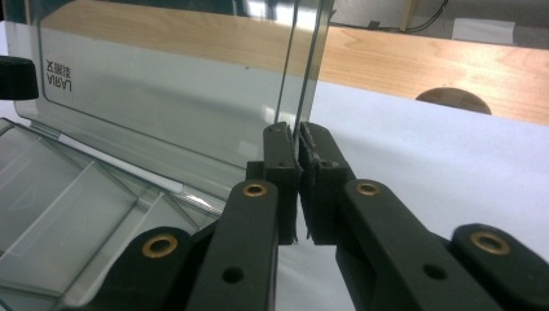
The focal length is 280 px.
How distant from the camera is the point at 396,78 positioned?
0.747 feet

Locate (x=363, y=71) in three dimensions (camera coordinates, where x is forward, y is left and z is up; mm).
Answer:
(238, -76, 71)

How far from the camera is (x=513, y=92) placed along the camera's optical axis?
200 millimetres

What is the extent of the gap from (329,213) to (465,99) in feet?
0.60

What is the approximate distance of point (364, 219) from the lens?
0.209 ft

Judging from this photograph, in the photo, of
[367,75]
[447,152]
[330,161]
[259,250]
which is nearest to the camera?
[259,250]

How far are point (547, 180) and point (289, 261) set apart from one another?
0.445ft

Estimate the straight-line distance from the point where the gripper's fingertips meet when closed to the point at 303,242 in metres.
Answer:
0.05

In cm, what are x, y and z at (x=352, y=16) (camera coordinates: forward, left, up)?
(152.5, -42.9, 75.7)

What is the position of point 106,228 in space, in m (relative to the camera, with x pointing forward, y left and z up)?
(0.154, 0.092, -0.040)

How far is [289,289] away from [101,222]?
0.345 ft

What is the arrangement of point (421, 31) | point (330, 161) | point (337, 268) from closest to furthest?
point (330, 161), point (337, 268), point (421, 31)

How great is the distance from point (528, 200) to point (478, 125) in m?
0.05

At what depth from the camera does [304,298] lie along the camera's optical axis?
129 millimetres

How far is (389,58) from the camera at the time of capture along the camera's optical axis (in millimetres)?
243

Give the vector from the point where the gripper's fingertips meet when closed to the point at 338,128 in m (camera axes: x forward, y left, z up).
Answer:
(0.069, -0.033, 0.024)

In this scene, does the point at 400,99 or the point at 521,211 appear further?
the point at 400,99

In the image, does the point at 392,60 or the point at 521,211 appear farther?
the point at 392,60

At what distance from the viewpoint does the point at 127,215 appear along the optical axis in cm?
16.5

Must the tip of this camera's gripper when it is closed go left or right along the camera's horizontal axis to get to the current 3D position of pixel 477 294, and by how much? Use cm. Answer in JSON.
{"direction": "right", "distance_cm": 2.5}

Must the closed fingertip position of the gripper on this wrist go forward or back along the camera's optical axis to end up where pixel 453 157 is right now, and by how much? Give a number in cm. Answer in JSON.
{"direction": "forward", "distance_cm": 4.4}

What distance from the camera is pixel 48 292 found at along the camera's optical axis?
0.14 meters

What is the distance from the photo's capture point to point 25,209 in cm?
16.1

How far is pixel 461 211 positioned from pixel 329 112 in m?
0.10

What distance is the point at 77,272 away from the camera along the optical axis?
0.14 metres

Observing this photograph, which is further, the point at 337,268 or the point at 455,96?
the point at 455,96

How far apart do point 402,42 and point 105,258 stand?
10.99 inches
